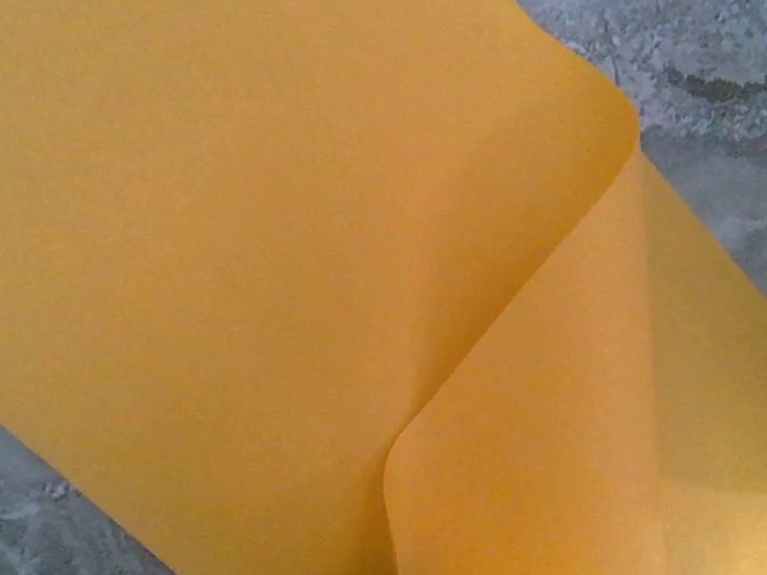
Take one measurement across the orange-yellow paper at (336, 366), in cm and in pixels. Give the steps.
Physical size: about 10.1 cm
Edge pixels: (170, 563), (590, 67)
Apparent size = sqrt((590 - 170)^2 + (563 - 67)^2) = 650 px
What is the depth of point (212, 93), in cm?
9.0
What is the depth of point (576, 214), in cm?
10.4
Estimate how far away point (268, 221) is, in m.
0.09
